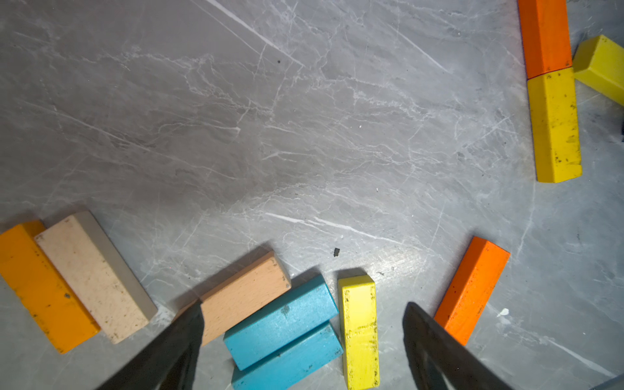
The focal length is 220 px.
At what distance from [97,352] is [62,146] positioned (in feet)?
0.492

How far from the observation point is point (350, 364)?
0.610ft

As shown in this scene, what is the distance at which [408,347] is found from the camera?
0.306ft

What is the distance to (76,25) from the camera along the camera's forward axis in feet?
0.497

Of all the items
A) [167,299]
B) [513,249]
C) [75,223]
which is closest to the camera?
[75,223]

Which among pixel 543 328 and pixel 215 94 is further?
pixel 543 328

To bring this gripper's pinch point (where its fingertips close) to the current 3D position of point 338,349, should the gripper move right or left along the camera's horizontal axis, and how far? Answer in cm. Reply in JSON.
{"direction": "right", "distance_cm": 2.8}

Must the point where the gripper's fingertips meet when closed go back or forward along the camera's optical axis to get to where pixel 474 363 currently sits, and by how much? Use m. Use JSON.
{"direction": "back", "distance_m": 0.031}

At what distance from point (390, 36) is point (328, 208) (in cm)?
14.3

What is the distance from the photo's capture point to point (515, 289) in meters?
0.218

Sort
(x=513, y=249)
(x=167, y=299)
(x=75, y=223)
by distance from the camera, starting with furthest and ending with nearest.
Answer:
(x=513, y=249) > (x=167, y=299) > (x=75, y=223)

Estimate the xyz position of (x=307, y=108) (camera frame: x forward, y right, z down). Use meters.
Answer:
(0.176, 0.002, -0.063)

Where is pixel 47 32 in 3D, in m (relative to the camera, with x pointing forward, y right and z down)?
(0.150, -0.178, -0.102)

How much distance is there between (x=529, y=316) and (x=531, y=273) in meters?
0.043

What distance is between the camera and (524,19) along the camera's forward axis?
0.623 feet

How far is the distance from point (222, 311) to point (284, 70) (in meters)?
0.181

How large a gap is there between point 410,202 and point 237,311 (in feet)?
0.551

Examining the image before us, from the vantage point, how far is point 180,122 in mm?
165

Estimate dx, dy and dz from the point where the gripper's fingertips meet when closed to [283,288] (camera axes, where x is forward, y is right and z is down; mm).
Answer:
(76, -17, 20)

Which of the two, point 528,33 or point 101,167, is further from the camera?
point 528,33

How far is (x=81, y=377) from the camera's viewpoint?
0.171 metres

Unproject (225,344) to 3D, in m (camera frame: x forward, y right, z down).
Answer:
(0.169, -0.062, 0.111)

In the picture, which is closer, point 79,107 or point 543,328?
point 79,107

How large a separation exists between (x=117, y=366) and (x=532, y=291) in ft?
1.264

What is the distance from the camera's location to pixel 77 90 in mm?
155

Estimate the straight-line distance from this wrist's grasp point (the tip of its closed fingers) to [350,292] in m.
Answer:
0.096

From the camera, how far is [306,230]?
18.5 centimetres
